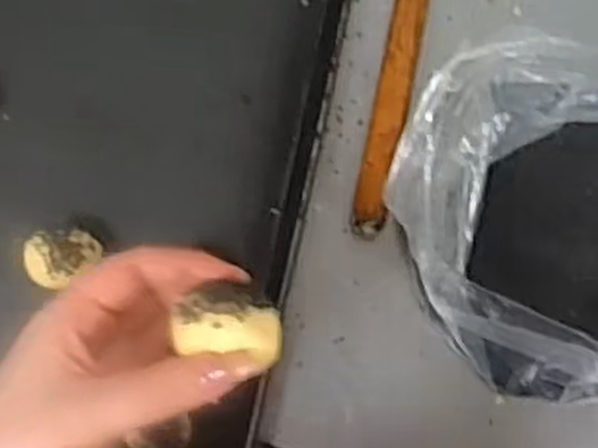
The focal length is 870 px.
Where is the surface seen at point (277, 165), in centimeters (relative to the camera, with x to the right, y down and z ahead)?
(-1.4, -4.0, 60.3)

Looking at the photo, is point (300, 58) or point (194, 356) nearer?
point (194, 356)

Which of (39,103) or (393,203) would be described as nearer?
(393,203)

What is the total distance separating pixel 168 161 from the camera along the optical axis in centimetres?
60.3

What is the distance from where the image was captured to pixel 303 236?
0.600m

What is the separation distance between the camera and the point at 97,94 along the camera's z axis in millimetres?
612

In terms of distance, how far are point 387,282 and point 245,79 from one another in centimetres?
16.9

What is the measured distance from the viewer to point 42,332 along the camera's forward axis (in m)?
0.360

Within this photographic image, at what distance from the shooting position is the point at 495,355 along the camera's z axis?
55.6cm

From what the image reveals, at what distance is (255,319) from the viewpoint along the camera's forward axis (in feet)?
1.138

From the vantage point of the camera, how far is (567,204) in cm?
58.5

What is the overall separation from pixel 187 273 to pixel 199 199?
223 millimetres

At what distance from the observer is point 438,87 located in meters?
0.515

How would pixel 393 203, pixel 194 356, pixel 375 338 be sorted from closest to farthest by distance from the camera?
pixel 194 356, pixel 393 203, pixel 375 338

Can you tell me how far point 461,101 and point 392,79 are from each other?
2.68 inches

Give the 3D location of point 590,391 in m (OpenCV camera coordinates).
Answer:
(0.189, 0.109, 0.549)

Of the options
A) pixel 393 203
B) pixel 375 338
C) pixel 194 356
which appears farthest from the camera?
pixel 375 338

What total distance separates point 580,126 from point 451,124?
9.9cm

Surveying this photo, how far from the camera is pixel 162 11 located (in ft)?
2.014

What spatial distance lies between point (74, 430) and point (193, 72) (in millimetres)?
323

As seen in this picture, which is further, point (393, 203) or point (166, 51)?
point (166, 51)

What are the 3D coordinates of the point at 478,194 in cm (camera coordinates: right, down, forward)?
(11.3, -1.8, 54.2)
